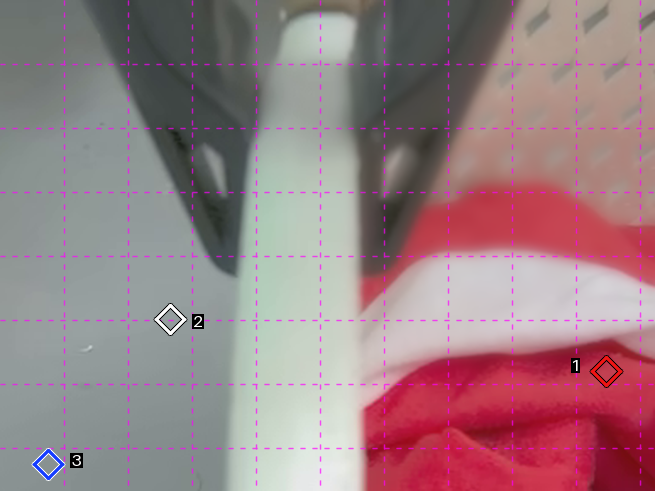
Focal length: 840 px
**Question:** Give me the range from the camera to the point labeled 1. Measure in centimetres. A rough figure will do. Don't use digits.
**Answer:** seventeen centimetres

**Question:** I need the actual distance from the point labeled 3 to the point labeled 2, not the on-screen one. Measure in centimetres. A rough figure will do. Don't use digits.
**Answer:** eight centimetres

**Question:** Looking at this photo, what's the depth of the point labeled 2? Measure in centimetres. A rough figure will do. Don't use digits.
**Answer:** thirty-seven centimetres

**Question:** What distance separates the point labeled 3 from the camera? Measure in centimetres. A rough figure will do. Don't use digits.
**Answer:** thirty-four centimetres

